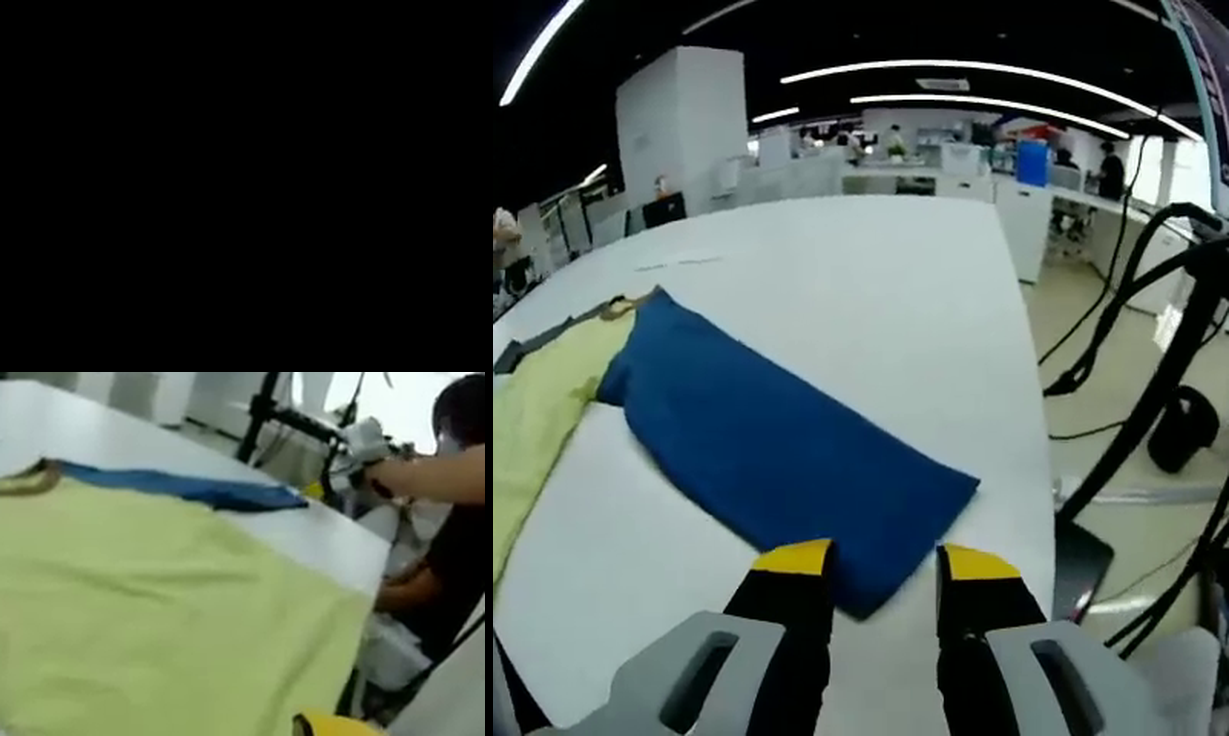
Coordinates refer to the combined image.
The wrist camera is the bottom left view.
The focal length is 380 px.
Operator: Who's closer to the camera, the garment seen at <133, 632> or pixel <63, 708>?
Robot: pixel <63, 708>
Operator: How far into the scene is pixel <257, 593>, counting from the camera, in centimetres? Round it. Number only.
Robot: 36
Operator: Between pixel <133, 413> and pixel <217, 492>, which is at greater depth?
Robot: pixel <133, 413>
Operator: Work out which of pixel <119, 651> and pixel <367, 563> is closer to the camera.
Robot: pixel <119, 651>
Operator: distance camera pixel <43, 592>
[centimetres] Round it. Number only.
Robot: 25
